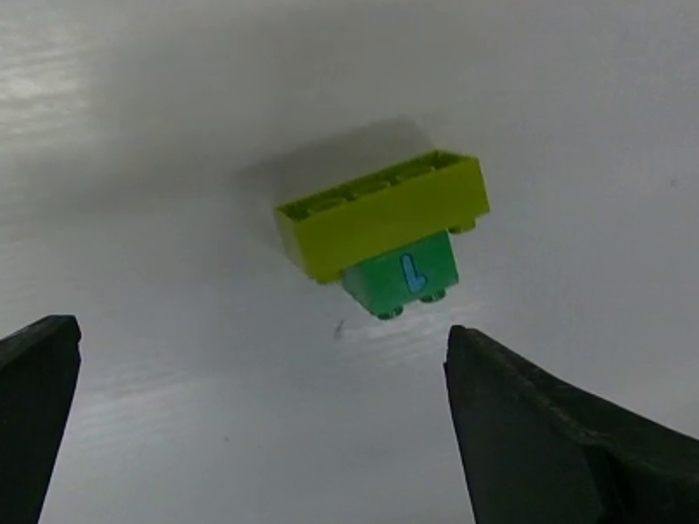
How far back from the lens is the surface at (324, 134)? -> 23.3 cm
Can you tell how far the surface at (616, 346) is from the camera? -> 29.2 cm
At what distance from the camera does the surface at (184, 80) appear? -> 21.5 cm
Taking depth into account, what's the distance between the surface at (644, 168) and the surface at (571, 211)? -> 3.4 cm
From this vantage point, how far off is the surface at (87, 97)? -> 20.8 cm
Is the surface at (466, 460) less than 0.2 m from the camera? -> yes
